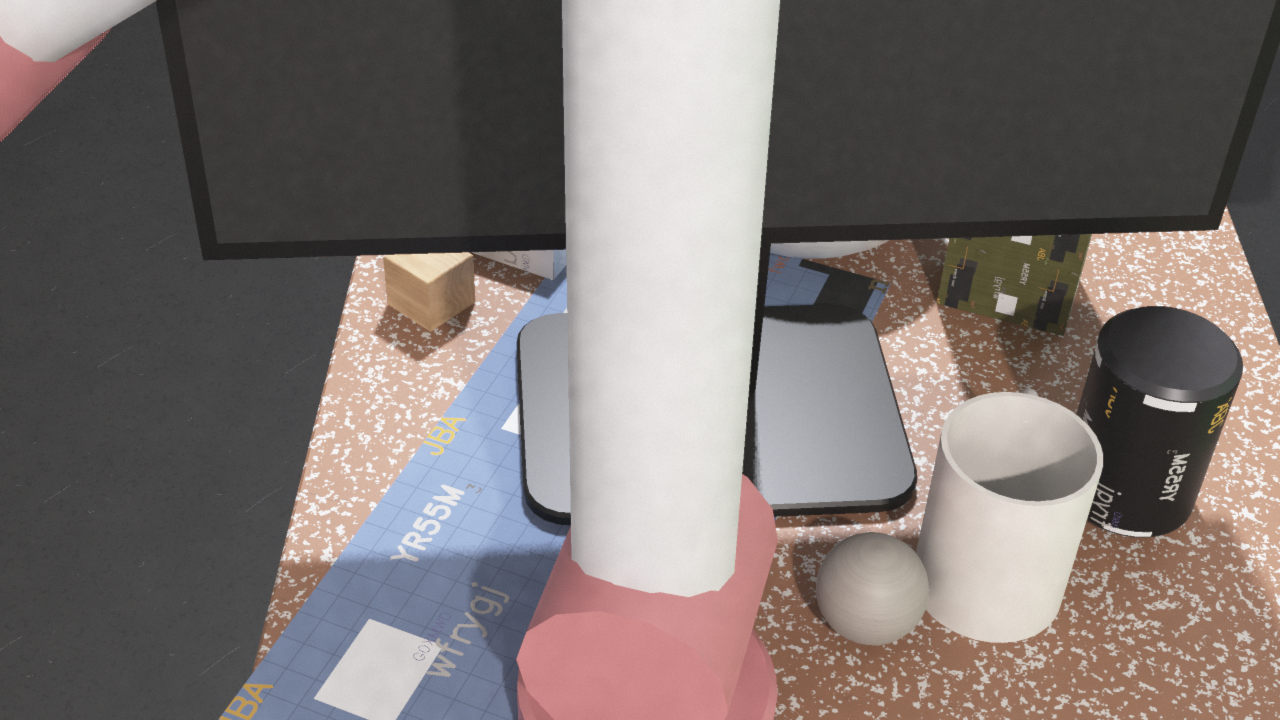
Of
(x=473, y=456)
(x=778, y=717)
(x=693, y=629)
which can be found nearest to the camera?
(x=693, y=629)

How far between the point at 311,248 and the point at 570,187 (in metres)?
0.315

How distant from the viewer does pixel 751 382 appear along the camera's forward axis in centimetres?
97.7

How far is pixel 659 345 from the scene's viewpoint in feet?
1.999

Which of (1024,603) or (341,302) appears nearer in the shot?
(1024,603)

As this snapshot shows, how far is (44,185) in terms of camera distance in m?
2.603

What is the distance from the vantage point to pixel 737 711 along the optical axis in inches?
30.87

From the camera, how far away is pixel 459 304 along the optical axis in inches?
40.88

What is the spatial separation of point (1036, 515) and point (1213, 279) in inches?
14.44

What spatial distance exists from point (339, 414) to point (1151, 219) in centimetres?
46.7

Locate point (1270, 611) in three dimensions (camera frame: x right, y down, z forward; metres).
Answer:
(0.331, 0.132, 0.885)

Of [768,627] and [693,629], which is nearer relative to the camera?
[693,629]

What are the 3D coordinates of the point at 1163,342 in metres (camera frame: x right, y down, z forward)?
(0.272, -0.009, 0.874)

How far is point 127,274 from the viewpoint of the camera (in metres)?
2.449

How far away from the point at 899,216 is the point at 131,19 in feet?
7.814

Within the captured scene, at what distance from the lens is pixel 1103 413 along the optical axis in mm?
880

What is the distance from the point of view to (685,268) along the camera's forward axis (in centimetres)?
58.8
